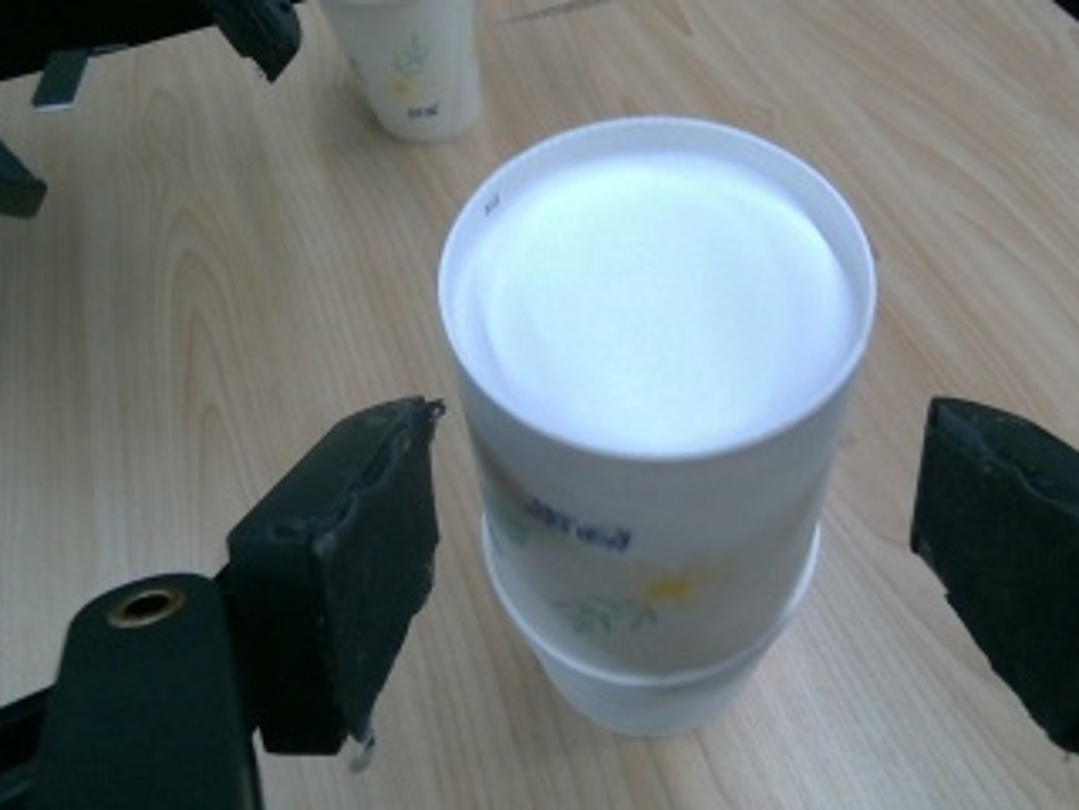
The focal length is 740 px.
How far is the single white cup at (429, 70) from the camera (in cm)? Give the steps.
Actual size ≈ 5.6 cm
Endpoints: (352, 70), (477, 70)
Apparent size = 477 − 352 = 125 px
Distance from the camera = focal length × actual size / apparent size = 740 × 5.6 / 125 = 33.2 cm
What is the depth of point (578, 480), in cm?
9.2
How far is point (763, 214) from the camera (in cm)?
10.5
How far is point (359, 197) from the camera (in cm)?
34.7
